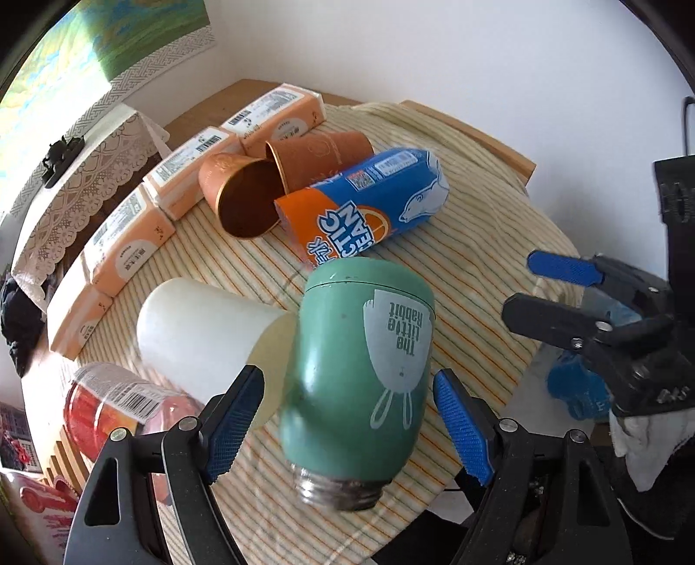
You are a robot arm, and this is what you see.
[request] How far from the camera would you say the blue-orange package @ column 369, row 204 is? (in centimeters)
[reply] Approximately 16.9 centimetres.
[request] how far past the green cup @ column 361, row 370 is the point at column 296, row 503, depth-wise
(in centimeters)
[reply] Approximately 3.7 centimetres.
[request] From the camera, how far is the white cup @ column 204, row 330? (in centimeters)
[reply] Approximately 12.2 centimetres.
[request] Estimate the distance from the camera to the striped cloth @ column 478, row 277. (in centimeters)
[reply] Approximately 20.1 centimetres.
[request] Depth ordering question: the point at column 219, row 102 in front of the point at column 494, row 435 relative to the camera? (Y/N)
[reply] N.
